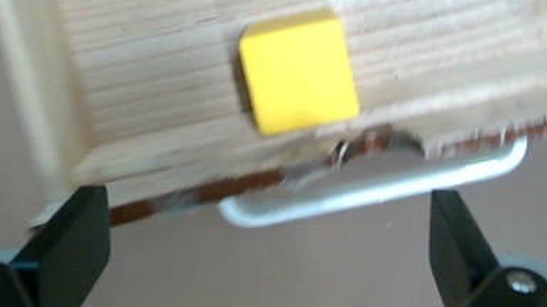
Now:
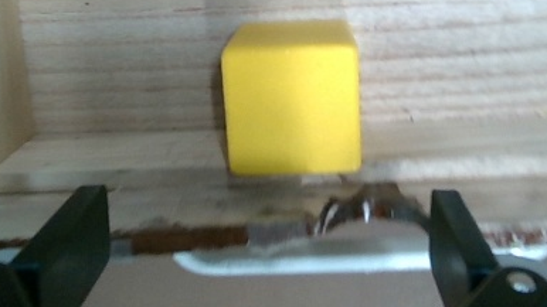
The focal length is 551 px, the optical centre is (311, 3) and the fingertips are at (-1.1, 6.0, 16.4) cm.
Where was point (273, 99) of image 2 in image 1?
[285, 71]
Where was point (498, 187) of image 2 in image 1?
[467, 112]
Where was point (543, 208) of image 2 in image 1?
[501, 117]
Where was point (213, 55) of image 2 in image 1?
[230, 53]
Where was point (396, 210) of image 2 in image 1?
[392, 141]
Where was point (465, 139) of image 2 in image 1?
[439, 82]
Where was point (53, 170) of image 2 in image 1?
[122, 160]
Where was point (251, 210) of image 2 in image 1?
[282, 156]
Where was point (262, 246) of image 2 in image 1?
[295, 181]
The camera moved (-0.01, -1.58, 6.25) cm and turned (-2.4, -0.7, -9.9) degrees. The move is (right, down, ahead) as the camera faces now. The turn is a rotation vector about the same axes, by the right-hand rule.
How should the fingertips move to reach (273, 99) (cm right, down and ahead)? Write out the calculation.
In image 1: (285, 71)
Lens distortion: small
Without the rotation = (285, 71) rotated by (2.4, 0.7, 9.9) degrees = (283, 43)
Shift in y = 43 − 99 = -56 px
Pixels from centre = 43 − 3 = 40 px
Depth = (focal length × move down − pixels from centre × move ahead) / shift = (551 × (-1.58) − 40 × 6.25) / (-56) = (-870.58 − 250) / (-56) = -1120.58 / (-56) = 20.0 cm
Right of the camera = (x − centre x) × depth / focal length = (273 − 311) × 20.0 / 551 = -1.4 cm
Down from the camera = (y − centre y) × depth / focal length = (99 − 3) × 20.0 / 551 = 3.5 cm
From the fingertips = (right, down, depth) − fingertips = (-1.4, 3.5, 20.0) − (-1.1, 6.0, 16.4) = (-0.3, -2.5, 3.6) cm
Between the fingers? no
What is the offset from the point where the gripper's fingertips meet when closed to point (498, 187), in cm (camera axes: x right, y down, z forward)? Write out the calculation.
In image 1: (467, 112)
Lens distortion: small
Without the rotation = (467, 112) rotated by (2.4, 0.7, 9.9) degrees = (454, 114)
Shift in y = 114 − 187 = -73 px
Pixels from centre = 114 − 3 = 111 px
Depth = (focal length × move down − pixels from centre × move ahead) / shift = (551 × (-1.58) − 111 × 6.25) / (-73) = (-870.58 − 693.75) / (-73) = -1564.33 / (-73) = 21.4 cm
Right of the camera = (x − centre x) × depth / focal length = (498 − 311) × 21.4 / 551 = 7.3 cm
Down from the camera = (y − centre y) × depth / focal length = (187 − 3) × 21.4 / 551 = 7.1 cm
From the fingertips = (right, down, depth) − fingertips = (7.3, 7.1, 21.4) − (-1.1, 6.0, 16.4) = (8.4, 1.1, 5.0) cm
Between the fingers? no
